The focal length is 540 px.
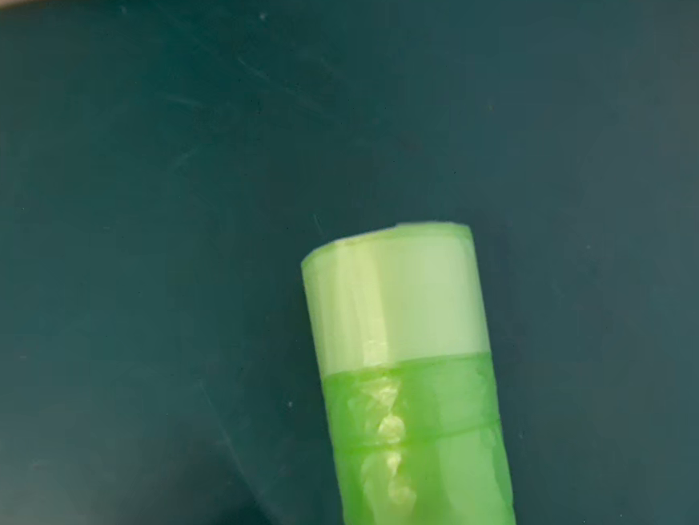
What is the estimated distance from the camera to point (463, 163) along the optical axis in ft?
0.537

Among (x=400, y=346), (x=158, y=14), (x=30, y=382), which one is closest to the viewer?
(x=400, y=346)

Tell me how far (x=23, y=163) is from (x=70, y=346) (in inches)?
1.70

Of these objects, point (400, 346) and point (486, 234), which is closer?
point (400, 346)

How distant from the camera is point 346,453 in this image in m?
0.121

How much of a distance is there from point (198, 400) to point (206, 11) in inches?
3.78

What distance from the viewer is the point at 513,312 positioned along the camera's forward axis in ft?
0.518

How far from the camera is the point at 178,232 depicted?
0.149 m

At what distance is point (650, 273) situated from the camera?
0.166m

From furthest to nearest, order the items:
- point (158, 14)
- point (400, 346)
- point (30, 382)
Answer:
point (158, 14)
point (30, 382)
point (400, 346)

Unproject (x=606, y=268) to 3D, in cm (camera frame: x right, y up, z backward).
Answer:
(8.2, -0.2, -16.4)

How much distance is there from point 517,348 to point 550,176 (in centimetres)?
5.1

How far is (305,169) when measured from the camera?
157mm

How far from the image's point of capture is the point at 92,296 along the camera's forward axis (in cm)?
14.4

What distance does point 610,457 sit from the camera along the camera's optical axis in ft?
0.504

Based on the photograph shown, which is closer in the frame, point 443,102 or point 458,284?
point 458,284

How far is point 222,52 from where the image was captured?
0.523 ft

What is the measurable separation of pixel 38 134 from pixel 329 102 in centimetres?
7.2

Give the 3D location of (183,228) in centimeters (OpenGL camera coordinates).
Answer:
(-4.2, 0.7, -15.0)

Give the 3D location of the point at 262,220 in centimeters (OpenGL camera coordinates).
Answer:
(-2.2, 0.9, -15.3)

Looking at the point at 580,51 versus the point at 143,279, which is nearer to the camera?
the point at 143,279

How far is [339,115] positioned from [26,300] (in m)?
0.091

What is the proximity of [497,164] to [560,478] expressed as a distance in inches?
3.60
